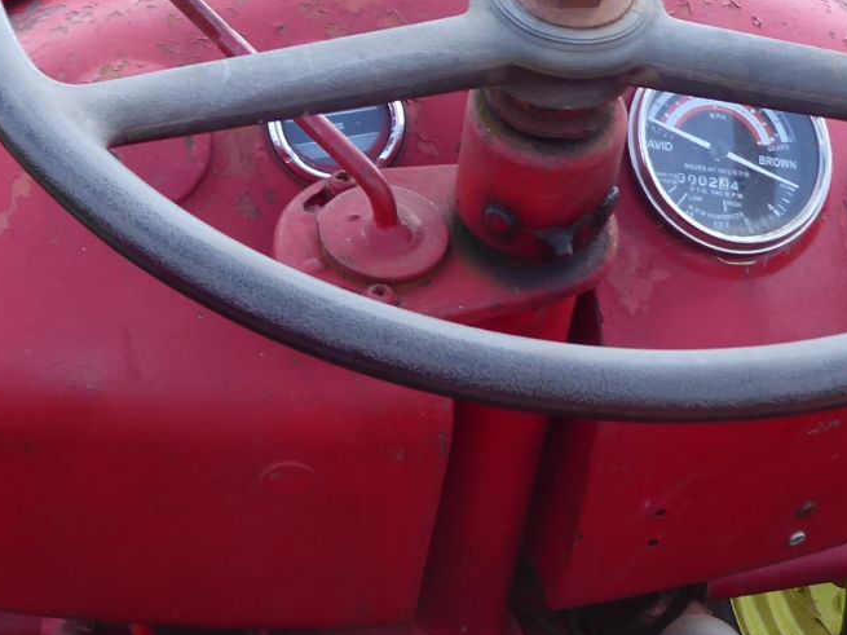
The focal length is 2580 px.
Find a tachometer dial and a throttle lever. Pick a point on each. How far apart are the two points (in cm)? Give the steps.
Tachometer dial: at (728, 168), depth ~ 110.1 cm
Throttle lever: at (239, 44), depth ~ 99.7 cm
Offset in the image plane ~ 20.2 cm
Depth offset = 110.1 - 99.7 = 10.4 cm
Distance = sqrt(offset in the image plane**2 + depth offset**2) = sqrt(20.2**2 + 10.4**2) = 22.7 cm
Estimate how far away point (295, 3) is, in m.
1.09
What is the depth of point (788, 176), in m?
1.10
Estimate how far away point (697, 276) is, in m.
1.09
